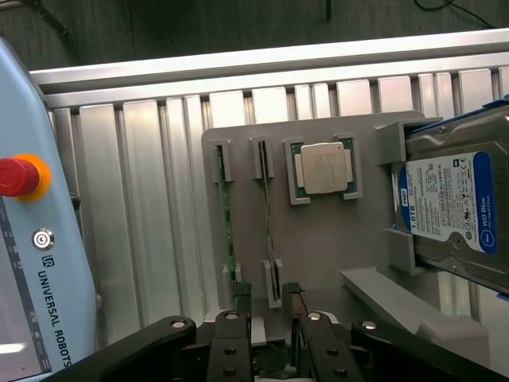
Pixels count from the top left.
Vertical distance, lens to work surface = 28.8 centimetres
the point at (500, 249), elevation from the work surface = 12.1 centimetres
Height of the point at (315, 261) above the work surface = 0.0 centimetres
